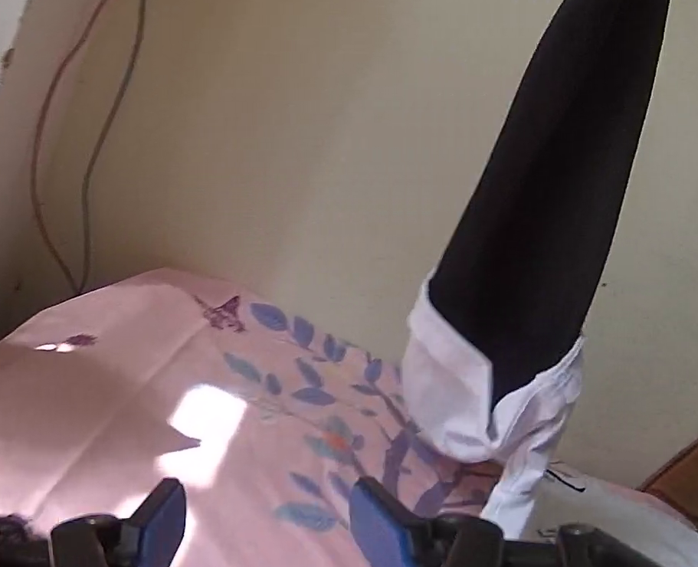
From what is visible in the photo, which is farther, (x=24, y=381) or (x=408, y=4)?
(x=408, y=4)

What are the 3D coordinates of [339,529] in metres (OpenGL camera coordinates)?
(-0.003, -0.162, -0.353)

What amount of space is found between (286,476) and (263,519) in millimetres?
57

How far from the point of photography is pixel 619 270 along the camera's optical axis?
60.8 centimetres

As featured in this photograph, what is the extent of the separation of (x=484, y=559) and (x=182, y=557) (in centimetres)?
23.8

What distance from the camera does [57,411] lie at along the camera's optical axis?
1.040ft

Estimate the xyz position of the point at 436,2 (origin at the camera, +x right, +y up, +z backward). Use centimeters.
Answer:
(9.6, 29.0, -53.3)

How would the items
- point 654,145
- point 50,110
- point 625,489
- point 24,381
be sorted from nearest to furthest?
1. point 24,381
2. point 50,110
3. point 654,145
4. point 625,489

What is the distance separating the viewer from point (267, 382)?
0.497m

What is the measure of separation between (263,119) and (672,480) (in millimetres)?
702

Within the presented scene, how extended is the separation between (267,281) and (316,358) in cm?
10.0

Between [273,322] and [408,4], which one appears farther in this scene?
[273,322]

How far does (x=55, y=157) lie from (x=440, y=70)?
0.419 metres

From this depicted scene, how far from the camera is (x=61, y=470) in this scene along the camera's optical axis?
276 mm

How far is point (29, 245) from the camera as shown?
22.55 inches

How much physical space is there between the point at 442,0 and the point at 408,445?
1.458 feet

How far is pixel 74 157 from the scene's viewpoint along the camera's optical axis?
0.562m

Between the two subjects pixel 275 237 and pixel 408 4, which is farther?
pixel 275 237

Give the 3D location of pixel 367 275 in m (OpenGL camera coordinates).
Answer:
(0.020, 0.009, -0.618)

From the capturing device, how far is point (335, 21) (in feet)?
1.773

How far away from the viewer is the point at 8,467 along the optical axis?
25.7cm

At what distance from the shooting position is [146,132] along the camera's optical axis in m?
0.568

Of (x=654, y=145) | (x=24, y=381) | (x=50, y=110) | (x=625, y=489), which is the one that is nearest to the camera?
(x=24, y=381)
